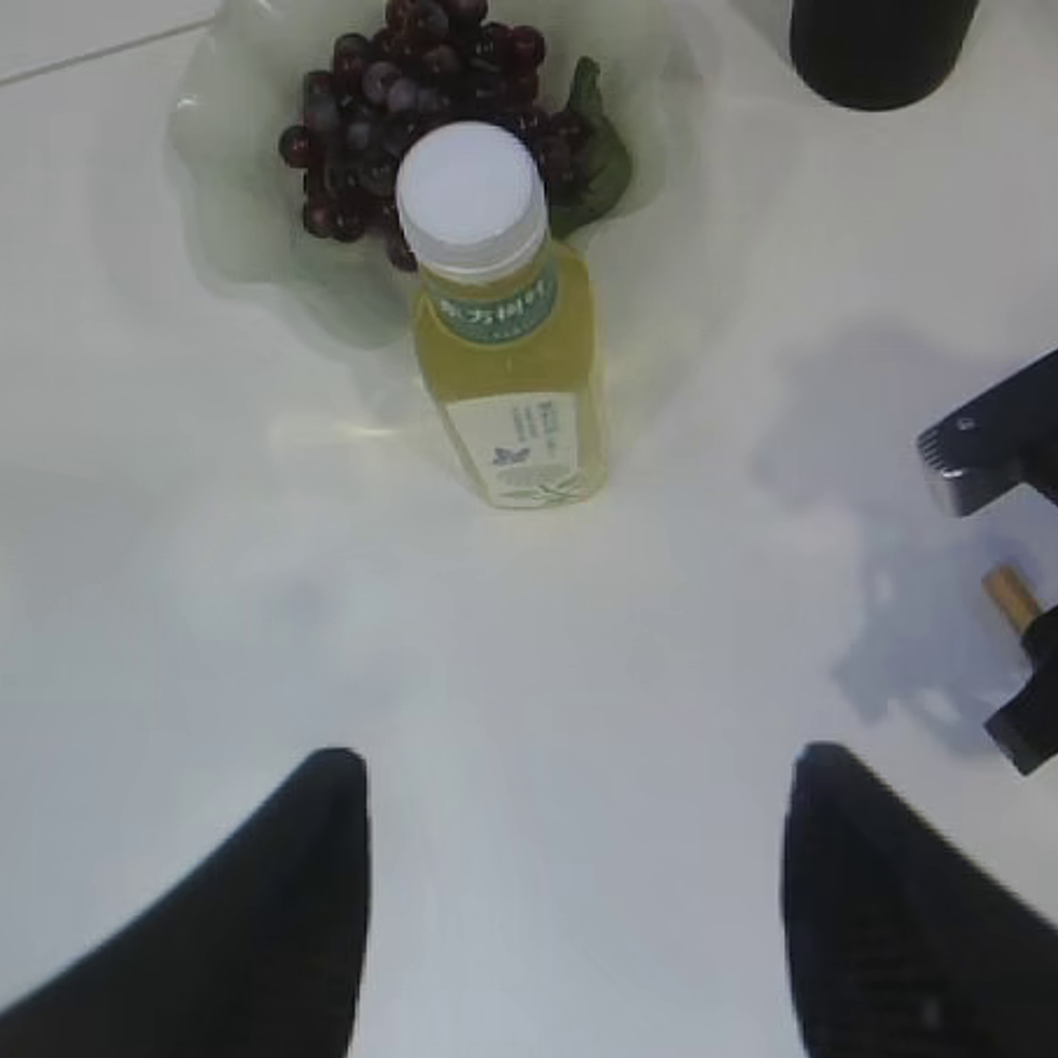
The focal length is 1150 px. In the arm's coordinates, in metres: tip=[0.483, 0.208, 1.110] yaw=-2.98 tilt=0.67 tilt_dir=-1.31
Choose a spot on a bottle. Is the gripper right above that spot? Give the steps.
Bottle: at (507, 316)
Going straight down, the gripper lands at: (629, 859)
Error right in the picture ≈ -0.032 m
Error up in the picture ≈ 0.154 m
Picture right, in the arm's axes = (cos(yaw), sin(yaw)) = (cos(-2.98), sin(-2.98)) = (-0.987, -0.161)
Picture up, in the arm's axes = (-sin(yaw), cos(yaw)) = (0.161, -0.987)
Move = error right × picture right + error up × picture up = -0.032 × (-0.987, -0.161) + 0.154 × (0.161, -0.987) = (0.056, -0.147) m
New position = tip + move = (0.483, 0.208) + (0.056, -0.147) = (0.539, 0.061) m
Length of the move = √(0.056² + (-0.147)²) = 0.157 m
Lined up (within 0.02 m)? 0.157 ≥ 0.02, so no
